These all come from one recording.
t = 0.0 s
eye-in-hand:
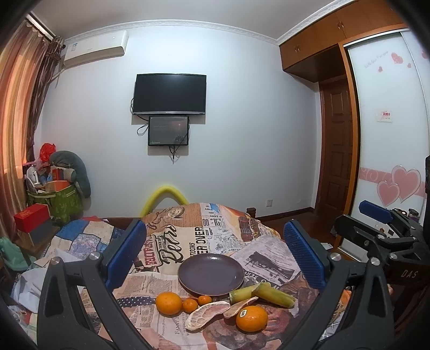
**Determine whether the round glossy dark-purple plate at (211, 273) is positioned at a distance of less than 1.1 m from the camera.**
yes

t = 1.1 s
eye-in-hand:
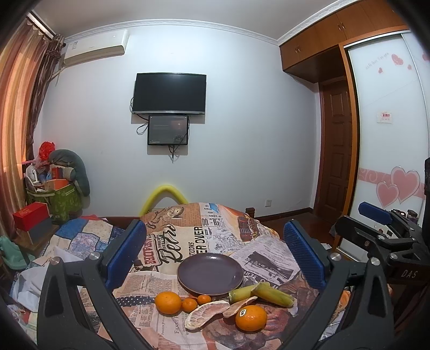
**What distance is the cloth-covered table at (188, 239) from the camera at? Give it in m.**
0.65 m

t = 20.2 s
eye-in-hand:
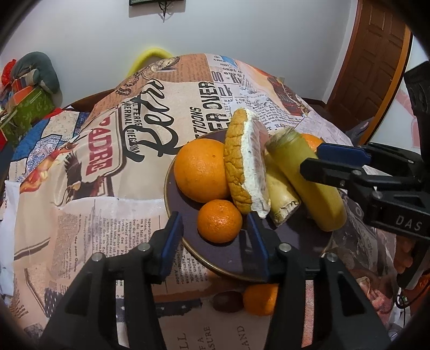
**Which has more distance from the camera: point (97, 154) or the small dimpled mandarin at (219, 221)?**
point (97, 154)

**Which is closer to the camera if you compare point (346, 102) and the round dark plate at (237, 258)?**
the round dark plate at (237, 258)

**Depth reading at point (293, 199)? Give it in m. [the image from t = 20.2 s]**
0.14 m

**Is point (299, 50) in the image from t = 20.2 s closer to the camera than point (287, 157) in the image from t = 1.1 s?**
yes

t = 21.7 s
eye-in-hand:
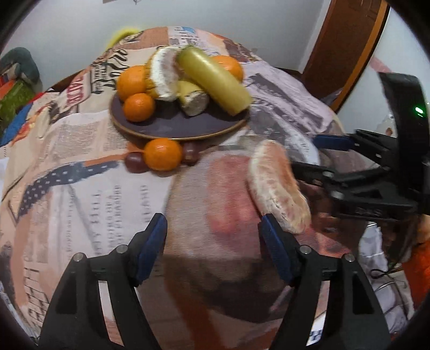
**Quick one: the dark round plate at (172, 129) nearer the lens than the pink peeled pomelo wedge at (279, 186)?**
no

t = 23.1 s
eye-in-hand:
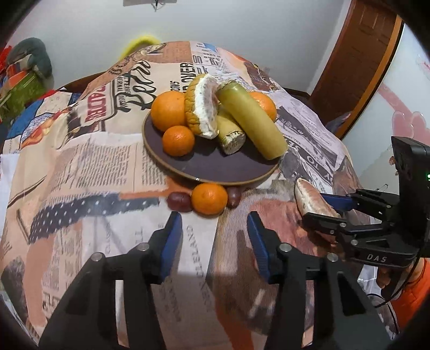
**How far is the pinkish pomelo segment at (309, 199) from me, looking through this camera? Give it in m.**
0.16 m

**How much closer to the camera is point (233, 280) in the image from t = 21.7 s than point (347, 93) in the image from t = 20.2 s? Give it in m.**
1.27 m

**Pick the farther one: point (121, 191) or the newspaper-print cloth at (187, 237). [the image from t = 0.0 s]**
point (121, 191)

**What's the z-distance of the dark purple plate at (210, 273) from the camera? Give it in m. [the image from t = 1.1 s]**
0.44 m

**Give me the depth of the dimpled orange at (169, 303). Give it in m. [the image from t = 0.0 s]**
0.27 m

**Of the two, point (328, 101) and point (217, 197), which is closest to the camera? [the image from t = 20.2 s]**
point (217, 197)

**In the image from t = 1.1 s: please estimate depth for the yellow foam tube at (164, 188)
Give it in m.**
1.62 m

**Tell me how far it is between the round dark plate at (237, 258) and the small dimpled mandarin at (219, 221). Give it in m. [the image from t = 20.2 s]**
0.04 m

